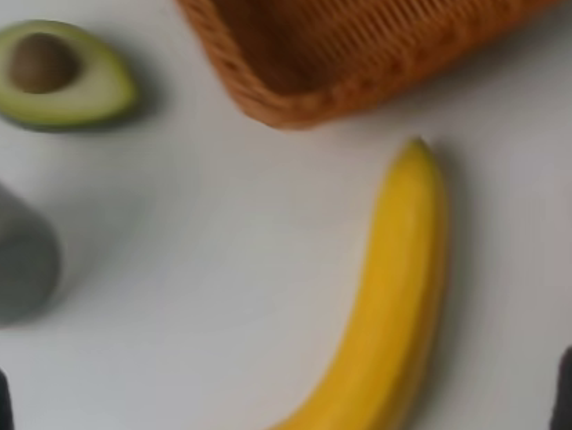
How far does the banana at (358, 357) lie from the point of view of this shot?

I'd estimate 14.8 inches.

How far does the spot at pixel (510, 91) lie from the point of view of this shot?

I'd estimate 17.5 inches.

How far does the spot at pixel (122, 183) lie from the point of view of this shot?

I'd estimate 18.3 inches.

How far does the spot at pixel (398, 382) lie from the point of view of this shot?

I'd estimate 14.5 inches.

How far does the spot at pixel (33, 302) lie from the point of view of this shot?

I'd estimate 16.4 inches.

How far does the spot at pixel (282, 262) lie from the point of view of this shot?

I'd estimate 16.9 inches.

